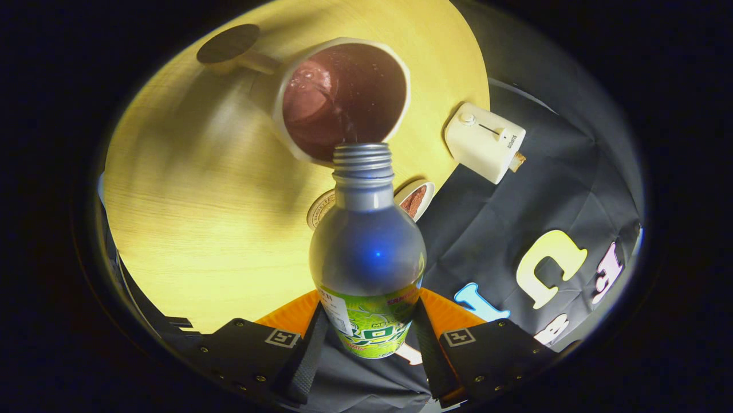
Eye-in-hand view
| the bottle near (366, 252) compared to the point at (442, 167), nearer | The bottle near (366, 252) |
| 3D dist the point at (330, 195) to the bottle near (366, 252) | 9.6 inches |
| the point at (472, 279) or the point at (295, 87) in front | The point at (295, 87) |
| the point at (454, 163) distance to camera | 23.3 inches |
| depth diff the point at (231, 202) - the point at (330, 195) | -4.7 inches |
